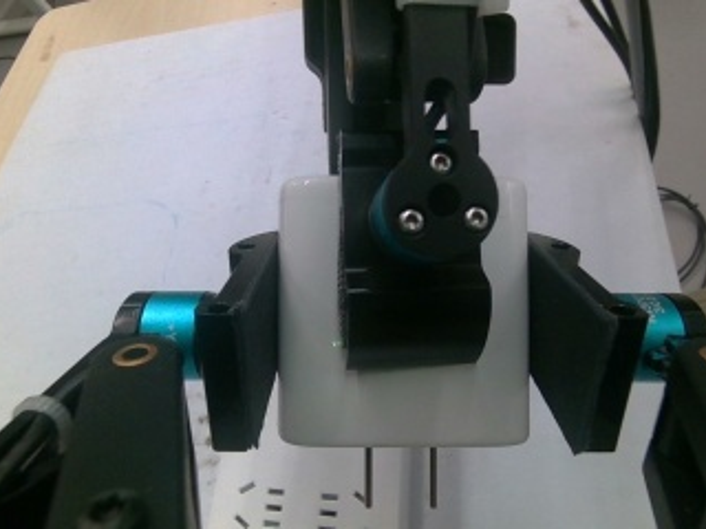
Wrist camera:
* **the point at (521, 117) z-depth:** 31.3 cm
* **proximity winner the point at (265, 190) vs the point at (587, 430):** the point at (587, 430)
* **deeper of the point at (605, 56) and the white charger at pixel (314, 331):** the point at (605, 56)
* **estimated depth of the point at (296, 122):** 36.3 cm
* **the point at (166, 51) camera distance:** 44.7 cm
* **estimated 3D distance, the white charger at pixel (314, 331) to the point at (605, 56):** 32.9 cm
* **distance camera to the point at (607, 439):** 7.6 cm
* **3D dist the point at (587, 430) to the point at (166, 51):** 48.3 cm
